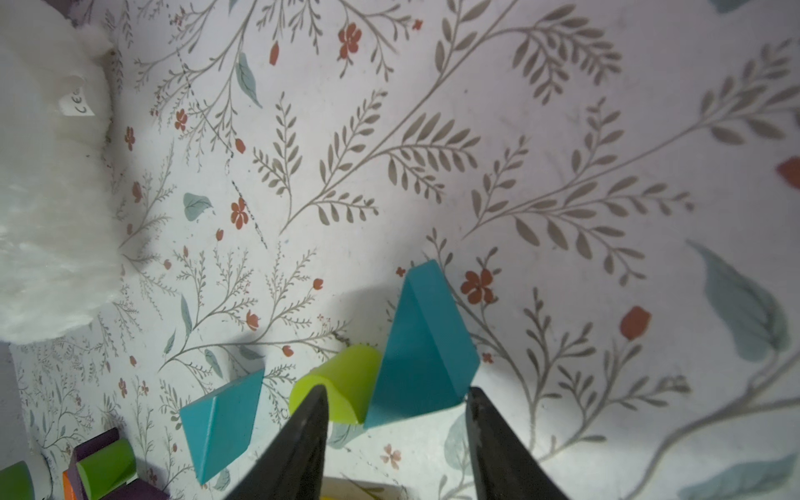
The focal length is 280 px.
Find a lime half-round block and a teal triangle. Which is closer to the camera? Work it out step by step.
Lime half-round block: at (346, 373), depth ≈ 11.0 cm
Teal triangle: at (429, 365), depth ≈ 8.7 cm
Compare the depths: 8.7 < 11.0
Answer: teal triangle
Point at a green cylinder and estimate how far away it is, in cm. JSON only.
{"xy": [106, 469], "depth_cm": 24.8}
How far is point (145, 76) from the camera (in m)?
0.203
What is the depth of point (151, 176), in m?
0.209
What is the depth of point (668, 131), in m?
0.080
